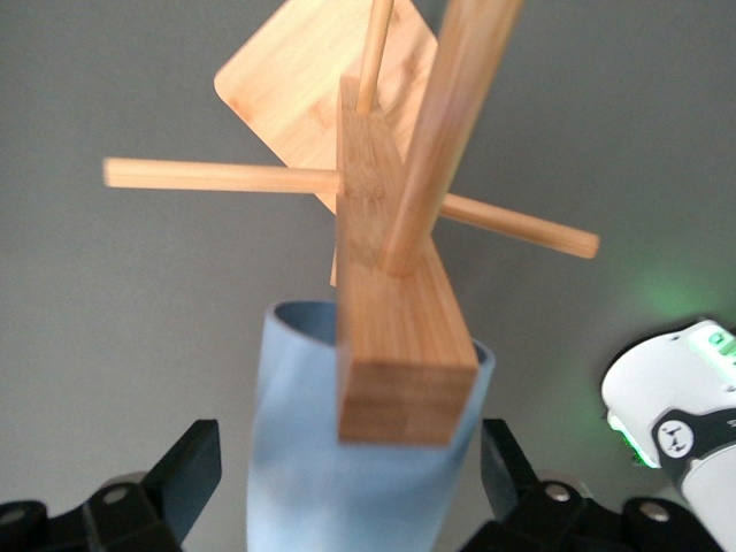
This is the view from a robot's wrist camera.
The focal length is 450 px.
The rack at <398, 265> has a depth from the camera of 10.9 cm.
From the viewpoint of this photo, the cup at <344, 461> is 12.0 cm away.
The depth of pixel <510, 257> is 46.8 cm.
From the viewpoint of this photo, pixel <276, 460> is 13.1 cm away.
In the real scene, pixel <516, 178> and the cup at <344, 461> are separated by 36.4 cm, point to point.
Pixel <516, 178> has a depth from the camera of 42.1 cm.
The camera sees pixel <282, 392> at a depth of 12.9 cm.
